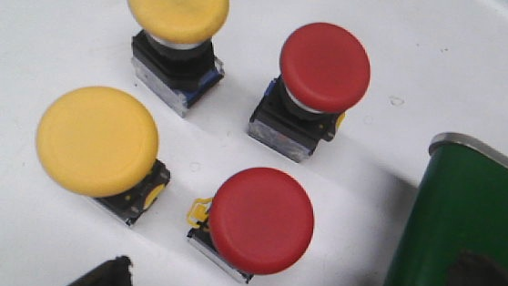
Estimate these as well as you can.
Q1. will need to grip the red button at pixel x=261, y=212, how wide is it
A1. 3.8 cm

